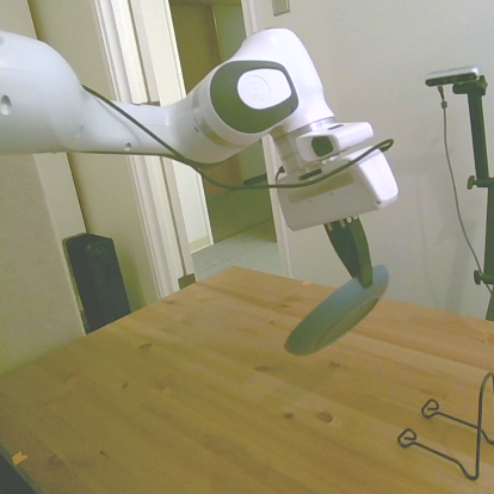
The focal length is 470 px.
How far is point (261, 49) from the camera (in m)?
0.555
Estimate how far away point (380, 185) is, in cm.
53.4
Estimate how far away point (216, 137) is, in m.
0.541
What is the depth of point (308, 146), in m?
0.565
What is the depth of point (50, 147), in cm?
43.8
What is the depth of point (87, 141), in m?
0.494
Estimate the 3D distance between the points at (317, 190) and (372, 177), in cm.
10.2
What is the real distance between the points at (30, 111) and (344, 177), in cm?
33.2
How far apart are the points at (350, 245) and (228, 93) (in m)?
0.246
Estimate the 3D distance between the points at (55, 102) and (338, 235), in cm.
36.2
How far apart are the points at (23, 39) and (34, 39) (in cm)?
1.3
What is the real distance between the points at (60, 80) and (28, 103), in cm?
3.8
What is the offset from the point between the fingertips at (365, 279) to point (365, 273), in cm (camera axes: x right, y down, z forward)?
-0.2, -1.0, -1.2
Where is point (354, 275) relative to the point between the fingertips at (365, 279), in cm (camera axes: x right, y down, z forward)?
-1.5, -0.7, -0.5
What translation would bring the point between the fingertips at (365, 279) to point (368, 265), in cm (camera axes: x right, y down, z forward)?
0.2, -2.0, -0.9
